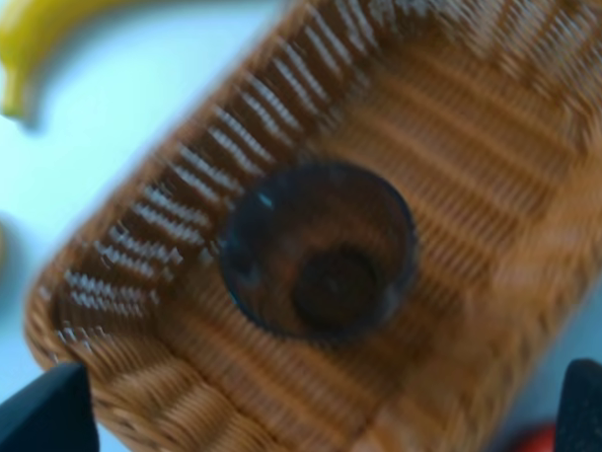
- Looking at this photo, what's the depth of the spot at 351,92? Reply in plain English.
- The spot at 351,92 has a depth from the camera of 33.1 cm.
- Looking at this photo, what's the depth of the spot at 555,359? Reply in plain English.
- The spot at 555,359 has a depth from the camera of 29.0 cm.
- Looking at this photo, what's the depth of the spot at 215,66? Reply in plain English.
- The spot at 215,66 has a depth from the camera of 35.0 cm.
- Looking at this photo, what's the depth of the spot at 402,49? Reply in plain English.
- The spot at 402,49 has a depth from the camera of 33.5 cm.
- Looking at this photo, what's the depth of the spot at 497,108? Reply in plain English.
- The spot at 497,108 has a depth from the camera of 32.1 cm.
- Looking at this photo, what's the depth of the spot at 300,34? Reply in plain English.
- The spot at 300,34 has a depth from the camera of 29.0 cm.
